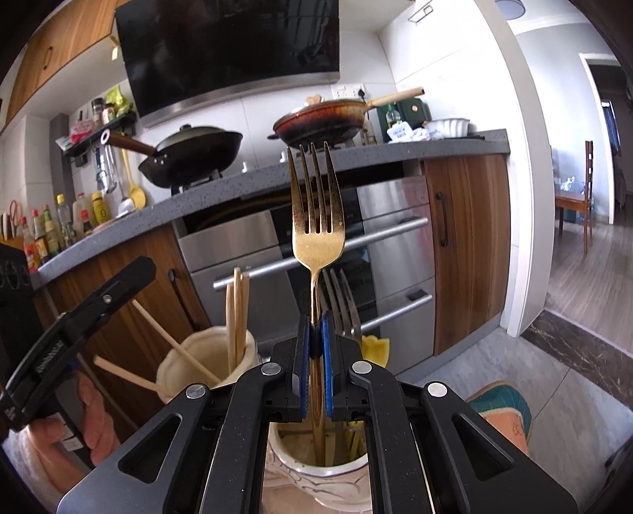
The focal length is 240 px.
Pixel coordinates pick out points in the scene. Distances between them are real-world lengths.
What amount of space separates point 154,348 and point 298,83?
43.89 inches

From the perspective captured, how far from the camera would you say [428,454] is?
50 mm

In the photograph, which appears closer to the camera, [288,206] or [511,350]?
[288,206]

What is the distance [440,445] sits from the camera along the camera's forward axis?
45 millimetres

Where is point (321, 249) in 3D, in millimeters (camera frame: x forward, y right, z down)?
(143, 3, -7)

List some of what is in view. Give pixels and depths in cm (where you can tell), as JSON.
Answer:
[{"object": "gold fork", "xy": [318, 248], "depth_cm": 14.3}, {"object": "pale ceramic jar", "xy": [316, 473]}]

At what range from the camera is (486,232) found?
26.48 inches

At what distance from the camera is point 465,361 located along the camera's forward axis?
0.786 meters

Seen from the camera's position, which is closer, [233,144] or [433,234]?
[433,234]

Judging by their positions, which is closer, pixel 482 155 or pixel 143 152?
pixel 143 152

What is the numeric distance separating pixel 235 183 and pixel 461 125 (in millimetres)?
793

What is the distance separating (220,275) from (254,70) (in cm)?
86.3

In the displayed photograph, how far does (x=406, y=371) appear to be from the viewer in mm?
745

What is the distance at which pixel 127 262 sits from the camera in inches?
16.21

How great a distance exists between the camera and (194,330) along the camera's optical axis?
1.594ft

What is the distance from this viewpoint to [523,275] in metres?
0.696

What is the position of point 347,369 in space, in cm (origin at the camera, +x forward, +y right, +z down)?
(8.2, 1.1, 3.9)

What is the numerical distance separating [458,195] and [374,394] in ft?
2.287
